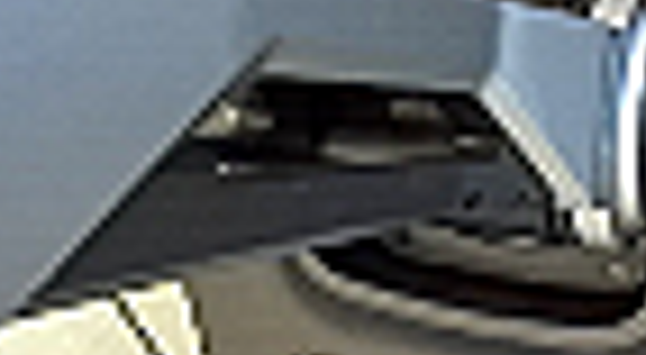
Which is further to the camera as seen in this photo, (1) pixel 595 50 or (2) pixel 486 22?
(1) pixel 595 50

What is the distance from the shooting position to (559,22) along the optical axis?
0.304m

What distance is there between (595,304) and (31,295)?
0.312 m

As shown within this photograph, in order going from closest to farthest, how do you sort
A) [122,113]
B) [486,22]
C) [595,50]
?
[122,113]
[486,22]
[595,50]

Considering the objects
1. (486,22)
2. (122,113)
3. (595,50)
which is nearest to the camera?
(122,113)

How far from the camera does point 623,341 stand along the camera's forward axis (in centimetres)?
35.9

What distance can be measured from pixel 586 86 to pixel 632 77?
21mm

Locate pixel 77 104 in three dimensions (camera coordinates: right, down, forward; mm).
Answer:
(-36, -11, 130)

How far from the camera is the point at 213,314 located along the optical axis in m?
0.549

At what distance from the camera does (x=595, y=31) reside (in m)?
0.320

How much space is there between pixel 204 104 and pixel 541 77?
181 millimetres

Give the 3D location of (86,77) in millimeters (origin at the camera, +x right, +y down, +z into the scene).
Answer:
(-35, -15, 131)

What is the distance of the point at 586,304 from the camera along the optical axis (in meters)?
0.396

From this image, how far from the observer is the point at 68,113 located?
0.129m

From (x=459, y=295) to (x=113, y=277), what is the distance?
29.8 cm

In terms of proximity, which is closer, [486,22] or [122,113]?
[122,113]

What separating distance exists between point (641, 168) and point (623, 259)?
0.090 meters

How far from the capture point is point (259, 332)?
0.528 m

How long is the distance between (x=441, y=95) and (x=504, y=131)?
46mm

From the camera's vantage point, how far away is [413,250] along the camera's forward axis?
49.2 cm

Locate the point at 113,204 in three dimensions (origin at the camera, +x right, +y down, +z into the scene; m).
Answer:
(-0.034, 0.004, 0.142)

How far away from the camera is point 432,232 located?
18.90 inches
